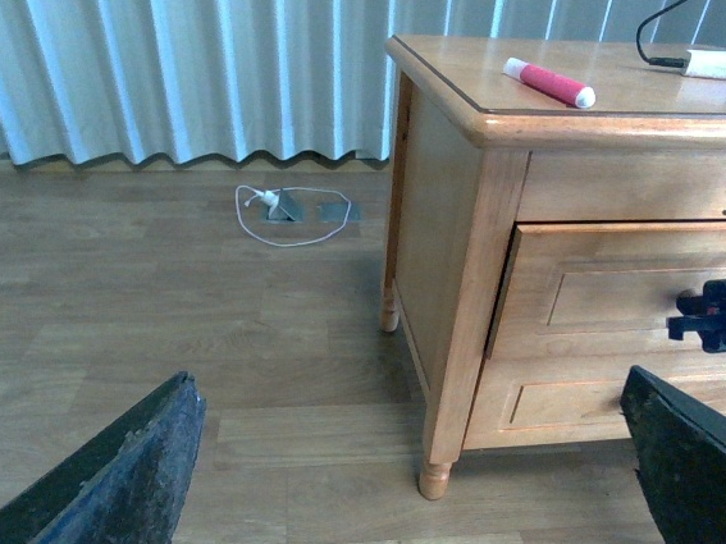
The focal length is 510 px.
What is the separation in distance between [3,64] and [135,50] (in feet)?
1.153

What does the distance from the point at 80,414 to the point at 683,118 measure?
85.0 centimetres

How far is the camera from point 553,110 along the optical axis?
1.261 feet

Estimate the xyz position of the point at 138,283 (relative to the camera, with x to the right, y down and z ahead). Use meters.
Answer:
(-0.472, 0.024, 1.066)

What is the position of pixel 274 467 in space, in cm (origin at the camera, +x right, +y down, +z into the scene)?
(-12.4, 27.5, 70.5)

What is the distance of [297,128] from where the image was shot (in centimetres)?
156.6

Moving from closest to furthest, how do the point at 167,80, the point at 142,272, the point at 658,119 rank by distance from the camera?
the point at 658,119 → the point at 142,272 → the point at 167,80

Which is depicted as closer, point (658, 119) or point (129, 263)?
point (658, 119)

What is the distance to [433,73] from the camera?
489 mm

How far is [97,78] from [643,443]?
1.649 meters

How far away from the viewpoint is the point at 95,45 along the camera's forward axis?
136.7cm

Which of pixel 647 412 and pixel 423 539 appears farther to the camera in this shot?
pixel 423 539

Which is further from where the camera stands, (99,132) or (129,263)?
(99,132)

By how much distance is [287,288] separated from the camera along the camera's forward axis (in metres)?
1.078

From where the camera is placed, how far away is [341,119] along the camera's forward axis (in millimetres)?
1546

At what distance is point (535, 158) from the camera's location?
40.3 centimetres

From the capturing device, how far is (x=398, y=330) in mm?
978

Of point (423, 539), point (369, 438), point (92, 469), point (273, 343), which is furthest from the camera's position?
point (273, 343)

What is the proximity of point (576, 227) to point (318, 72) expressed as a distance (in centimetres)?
119.9

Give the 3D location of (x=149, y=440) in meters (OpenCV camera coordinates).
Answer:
(-0.034, 0.027, 0.079)

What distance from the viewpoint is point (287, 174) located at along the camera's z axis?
1.617 meters

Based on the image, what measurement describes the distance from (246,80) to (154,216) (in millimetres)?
477

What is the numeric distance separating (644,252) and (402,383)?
0.480 m
